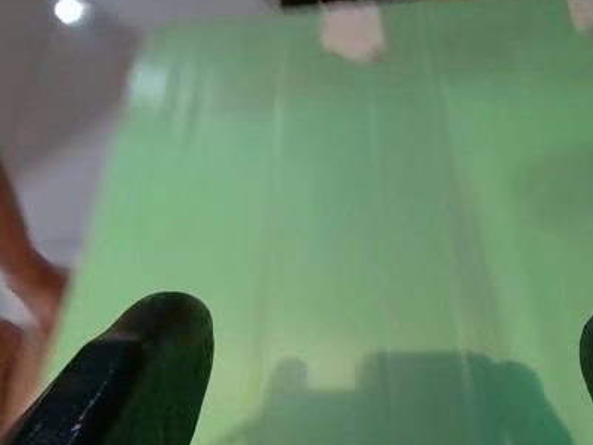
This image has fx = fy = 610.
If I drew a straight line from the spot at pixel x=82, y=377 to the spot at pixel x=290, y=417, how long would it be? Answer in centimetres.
They're about 15.5 cm apart.

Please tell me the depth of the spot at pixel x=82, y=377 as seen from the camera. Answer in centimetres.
Maybe 7.2 cm.

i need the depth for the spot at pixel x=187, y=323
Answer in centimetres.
It's roughly 9.4 cm from the lens.

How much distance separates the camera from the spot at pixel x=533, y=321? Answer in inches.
Somewhere near 9.0 in.

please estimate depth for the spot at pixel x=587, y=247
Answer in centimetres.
That's 24.7 cm.

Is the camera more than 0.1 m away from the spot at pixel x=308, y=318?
yes

